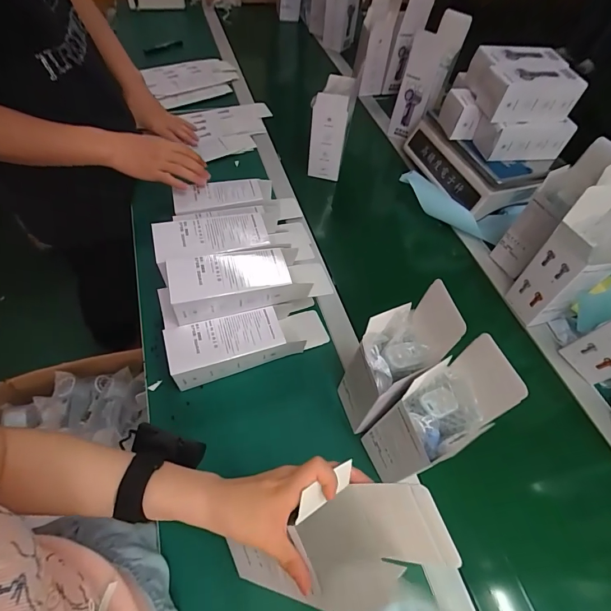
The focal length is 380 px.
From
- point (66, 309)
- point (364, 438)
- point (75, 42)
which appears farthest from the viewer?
point (66, 309)

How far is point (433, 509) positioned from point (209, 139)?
894mm

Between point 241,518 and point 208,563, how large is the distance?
0.165 meters

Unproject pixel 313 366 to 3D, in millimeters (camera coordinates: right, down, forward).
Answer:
(13, 96, 591)

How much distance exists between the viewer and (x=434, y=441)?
40.1cm

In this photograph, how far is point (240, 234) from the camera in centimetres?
55.5

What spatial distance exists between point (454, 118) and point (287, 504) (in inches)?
30.24

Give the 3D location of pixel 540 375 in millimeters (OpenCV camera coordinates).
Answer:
(445, 133, 714)

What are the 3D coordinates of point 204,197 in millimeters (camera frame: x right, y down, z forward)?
(-190, -203, 709)

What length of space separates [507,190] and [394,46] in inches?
20.71

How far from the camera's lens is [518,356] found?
0.752 m

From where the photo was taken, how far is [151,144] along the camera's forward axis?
0.659 meters

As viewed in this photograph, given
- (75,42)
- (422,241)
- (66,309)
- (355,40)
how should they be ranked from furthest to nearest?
(66,309)
(355,40)
(422,241)
(75,42)

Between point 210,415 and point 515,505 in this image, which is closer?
point 210,415

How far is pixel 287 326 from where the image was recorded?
64.8 cm

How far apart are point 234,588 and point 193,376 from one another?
0.255 metres

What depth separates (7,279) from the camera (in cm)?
168.0

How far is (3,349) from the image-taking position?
5.652 feet

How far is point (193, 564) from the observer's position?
427 mm

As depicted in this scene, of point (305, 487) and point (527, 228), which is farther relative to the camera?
point (527, 228)

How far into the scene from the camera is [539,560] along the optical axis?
2.423 ft

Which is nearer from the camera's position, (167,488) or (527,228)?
(167,488)

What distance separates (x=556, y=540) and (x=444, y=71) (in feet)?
3.313
